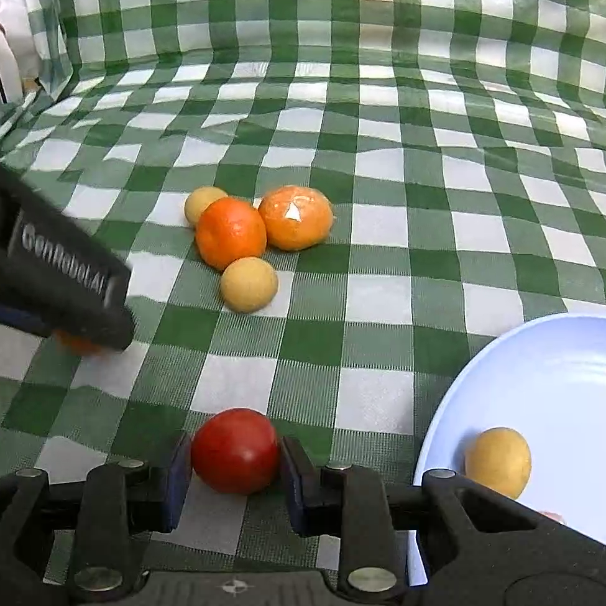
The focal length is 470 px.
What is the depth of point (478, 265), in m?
0.227
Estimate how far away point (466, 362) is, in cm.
19.4
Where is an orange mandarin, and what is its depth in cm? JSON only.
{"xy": [231, 233], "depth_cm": 22.8}
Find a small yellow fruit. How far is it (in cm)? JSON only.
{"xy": [498, 461], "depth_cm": 14.2}
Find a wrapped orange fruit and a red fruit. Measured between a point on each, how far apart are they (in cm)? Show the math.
Wrapped orange fruit: at (296, 217), depth ≈ 23.9 cm
Red fruit: at (235, 450), depth ≈ 13.5 cm
Difference in the image plane ≈ 10.1 cm
Depth difference = 23.9 - 13.5 = 10.4 cm
Distance = sqrt(difference in the image plane^2 + depth difference^2) = sqrt(10.1^2 + 10.4^2) = 14.5 cm
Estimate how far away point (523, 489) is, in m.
0.149
